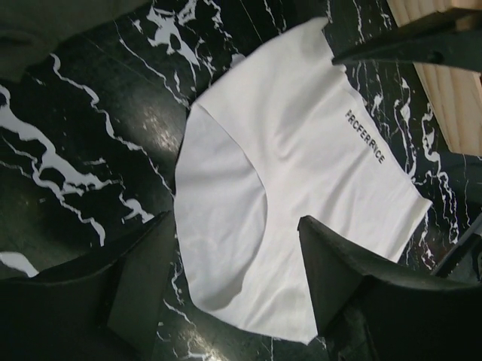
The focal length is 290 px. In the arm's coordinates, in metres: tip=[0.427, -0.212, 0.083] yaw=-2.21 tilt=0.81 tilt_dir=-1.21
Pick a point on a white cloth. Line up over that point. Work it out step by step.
White cloth: at (283, 146)
Going straight down, the gripper lands at: (191, 192)
Error right in the image ≈ 0.077 m
Error up in the image ≈ 0.030 m
Image right, in the arm's axes = (cos(yaw), sin(yaw)) = (cos(-2.21), sin(-2.21)) = (-0.597, -0.803)
Image up, in the arm's axes = (-sin(yaw), cos(yaw)) = (0.803, -0.597)
Move = error right · image right + error up · image up = 0.077 · (-0.597, -0.803) + 0.030 · (0.803, -0.597) = (-0.022, -0.080) m
New position = tip + move = (0.427, -0.212) + (-0.022, -0.080) = (0.405, -0.292) m
Length of the move = √((-0.022)² + (-0.080)²) = 0.083 m
Lined up already (within 0.02 m)? 0.083 ≥ 0.02, so no
